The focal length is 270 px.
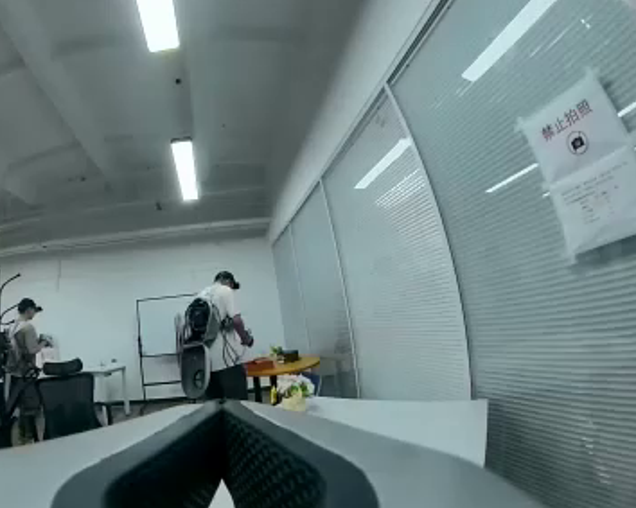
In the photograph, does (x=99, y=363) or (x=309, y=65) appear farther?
(x=99, y=363)

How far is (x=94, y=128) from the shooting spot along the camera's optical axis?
8.477 ft

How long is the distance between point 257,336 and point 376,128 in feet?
12.303

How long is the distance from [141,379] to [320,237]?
3.705 meters

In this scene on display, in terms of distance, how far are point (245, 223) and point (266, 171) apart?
3.153 ft

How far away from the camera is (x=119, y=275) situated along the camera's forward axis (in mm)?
3936

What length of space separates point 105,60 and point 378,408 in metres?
3.656

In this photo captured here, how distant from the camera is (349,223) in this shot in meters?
2.272

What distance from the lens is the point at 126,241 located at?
13.377 ft

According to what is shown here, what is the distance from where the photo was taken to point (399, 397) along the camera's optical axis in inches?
70.01

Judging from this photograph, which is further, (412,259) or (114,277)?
(114,277)

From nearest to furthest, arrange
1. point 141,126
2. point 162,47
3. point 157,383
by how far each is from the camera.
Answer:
point 162,47 → point 141,126 → point 157,383

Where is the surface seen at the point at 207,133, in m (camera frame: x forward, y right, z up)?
(3.374, -1.414, 1.693)

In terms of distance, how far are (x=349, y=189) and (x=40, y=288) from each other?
5521mm

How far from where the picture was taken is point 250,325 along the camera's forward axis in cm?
447.5

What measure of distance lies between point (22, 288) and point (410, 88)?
6.416m

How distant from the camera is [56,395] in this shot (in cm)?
138.7

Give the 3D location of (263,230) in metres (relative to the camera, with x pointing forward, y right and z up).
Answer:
(5.102, -1.011, 0.451)

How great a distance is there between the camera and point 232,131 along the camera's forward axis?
3.517m

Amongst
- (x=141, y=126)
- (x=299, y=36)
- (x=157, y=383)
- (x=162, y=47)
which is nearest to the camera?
(x=162, y=47)

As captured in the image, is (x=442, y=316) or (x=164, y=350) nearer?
(x=442, y=316)

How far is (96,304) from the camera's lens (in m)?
3.628

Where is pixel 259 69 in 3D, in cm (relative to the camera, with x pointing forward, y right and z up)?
(265.0, -50.4, 201.9)
